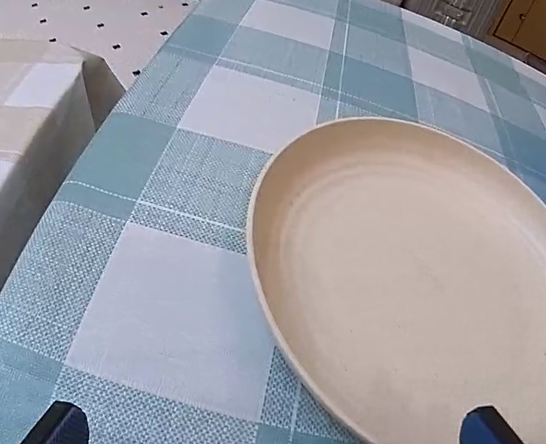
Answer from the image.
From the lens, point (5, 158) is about 37 centimetres away.
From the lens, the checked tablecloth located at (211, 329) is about 20 centimetres away.
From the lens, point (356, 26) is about 47 centimetres away.
